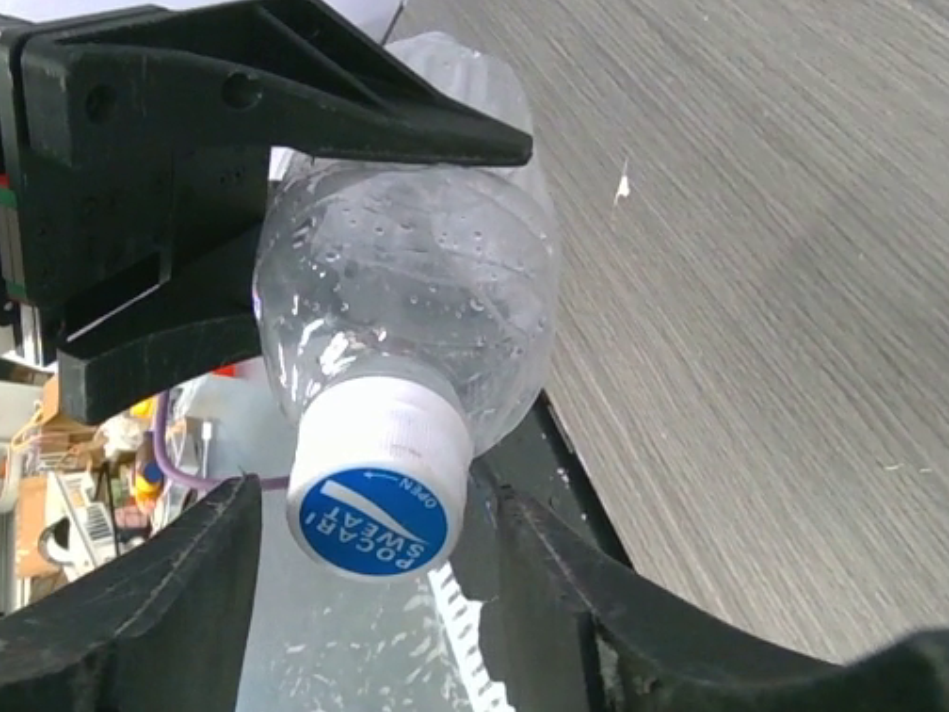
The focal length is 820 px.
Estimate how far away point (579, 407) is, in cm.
41.2
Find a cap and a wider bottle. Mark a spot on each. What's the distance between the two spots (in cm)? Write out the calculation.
Cap: at (377, 488), depth ≈ 12.5 cm
Wider bottle: at (405, 279), depth ≈ 15.6 cm
Gap across the image ≈ 3.7 cm
Depth gap = 15.6 - 12.5 = 3.1 cm
Total distance = √(gap across the image² + depth gap²) = √(3.7² + 3.1²) = 4.8 cm
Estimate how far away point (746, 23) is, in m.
0.355
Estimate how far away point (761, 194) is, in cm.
33.7
